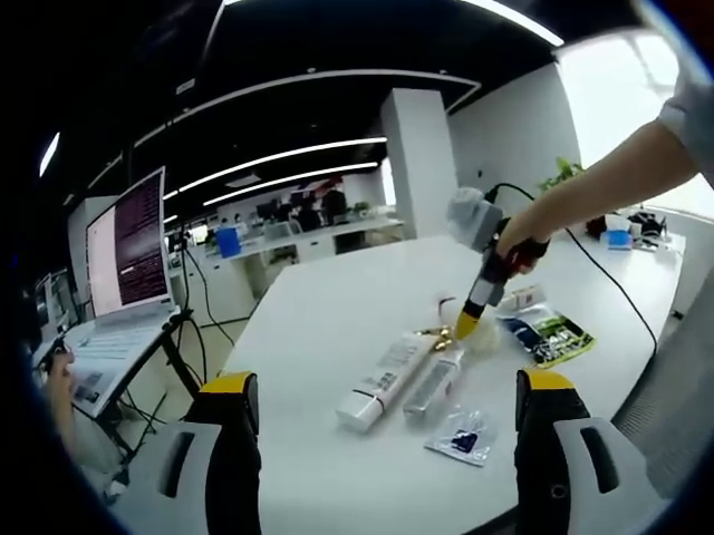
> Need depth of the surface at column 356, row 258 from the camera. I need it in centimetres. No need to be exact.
103 centimetres
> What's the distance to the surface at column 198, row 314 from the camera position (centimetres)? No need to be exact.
217 centimetres
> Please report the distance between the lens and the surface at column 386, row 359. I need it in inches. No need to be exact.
12 inches
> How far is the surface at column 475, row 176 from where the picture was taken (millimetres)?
3157 millimetres
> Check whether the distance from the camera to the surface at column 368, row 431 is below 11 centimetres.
no
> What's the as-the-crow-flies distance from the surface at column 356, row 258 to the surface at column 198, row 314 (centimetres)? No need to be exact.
244 centimetres
